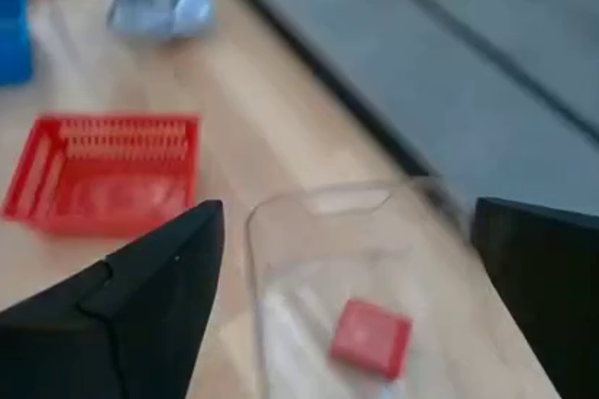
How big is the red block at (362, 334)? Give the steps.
Physical span ≈ 5.6 cm
Edges: (338, 325), (406, 350)
Span in the image = sqrt((406 - 338)^2 + (350 - 325)^2) = 72 px
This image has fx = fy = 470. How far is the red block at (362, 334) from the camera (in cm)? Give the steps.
Depth = focal length * physical span / span in the image = 470 * 5.6 / 72 = 36.6 cm
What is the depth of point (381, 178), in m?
0.50
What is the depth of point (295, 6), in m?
2.05
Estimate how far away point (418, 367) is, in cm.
38.7
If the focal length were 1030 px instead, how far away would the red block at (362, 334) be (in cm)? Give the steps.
Depth = focal length * physical span / span in the image = 1030 * 5.6 / 72 = 80.1 cm
